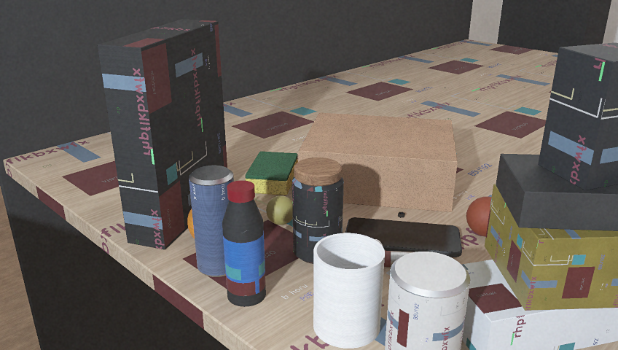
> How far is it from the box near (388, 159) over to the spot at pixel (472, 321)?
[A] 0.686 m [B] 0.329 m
B
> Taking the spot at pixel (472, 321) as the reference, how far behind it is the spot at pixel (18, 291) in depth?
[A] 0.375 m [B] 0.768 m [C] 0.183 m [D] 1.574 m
D
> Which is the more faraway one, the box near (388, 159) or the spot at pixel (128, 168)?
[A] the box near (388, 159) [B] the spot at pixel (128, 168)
A
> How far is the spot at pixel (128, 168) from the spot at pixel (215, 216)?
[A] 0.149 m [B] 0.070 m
A
